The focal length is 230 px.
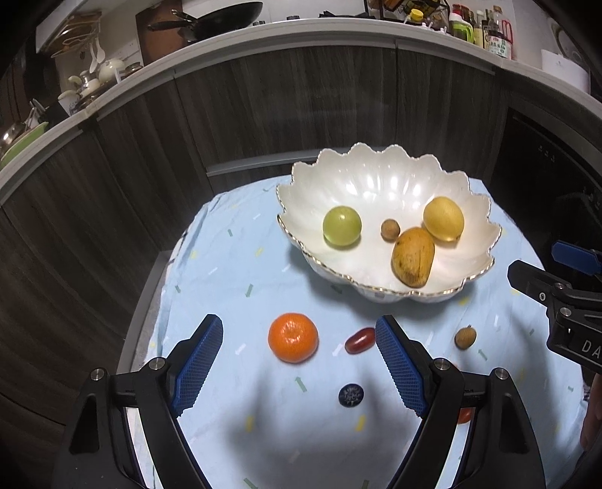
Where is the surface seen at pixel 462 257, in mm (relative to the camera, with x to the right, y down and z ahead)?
(204, 1, 235)

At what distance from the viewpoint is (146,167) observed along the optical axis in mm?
619

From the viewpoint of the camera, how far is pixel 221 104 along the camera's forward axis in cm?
49.8

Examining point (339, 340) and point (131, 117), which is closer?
point (339, 340)

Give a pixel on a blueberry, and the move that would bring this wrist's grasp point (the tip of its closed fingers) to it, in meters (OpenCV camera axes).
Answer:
(350, 395), offset (0.044, 0.081, 0.033)

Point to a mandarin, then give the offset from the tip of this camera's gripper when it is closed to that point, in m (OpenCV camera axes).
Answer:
(293, 337), offset (-0.004, 0.034, 0.057)

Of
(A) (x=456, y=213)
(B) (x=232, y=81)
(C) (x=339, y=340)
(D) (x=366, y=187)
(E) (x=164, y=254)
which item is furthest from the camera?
(E) (x=164, y=254)

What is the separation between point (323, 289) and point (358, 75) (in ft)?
1.786

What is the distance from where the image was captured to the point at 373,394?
17.2 cm

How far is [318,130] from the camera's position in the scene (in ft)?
1.866

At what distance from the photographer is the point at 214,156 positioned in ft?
2.037

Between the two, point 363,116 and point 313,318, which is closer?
point 313,318

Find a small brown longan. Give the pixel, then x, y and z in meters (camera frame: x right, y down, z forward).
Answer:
(390, 228), at (0.113, -0.034, 0.268)

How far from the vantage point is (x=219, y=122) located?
0.539 meters

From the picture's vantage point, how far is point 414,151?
596 mm

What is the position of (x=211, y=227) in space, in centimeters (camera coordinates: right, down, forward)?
(-13.6, -4.5, 34.3)

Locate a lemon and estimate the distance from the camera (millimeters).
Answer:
(444, 218), 242 millimeters

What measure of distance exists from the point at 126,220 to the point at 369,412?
953 mm

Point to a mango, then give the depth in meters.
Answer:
(412, 257), 0.223 meters

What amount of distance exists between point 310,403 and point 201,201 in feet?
2.428

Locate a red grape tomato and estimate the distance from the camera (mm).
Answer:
[360,339], 197 mm

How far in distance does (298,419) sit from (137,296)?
0.879m

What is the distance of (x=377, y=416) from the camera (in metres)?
0.157
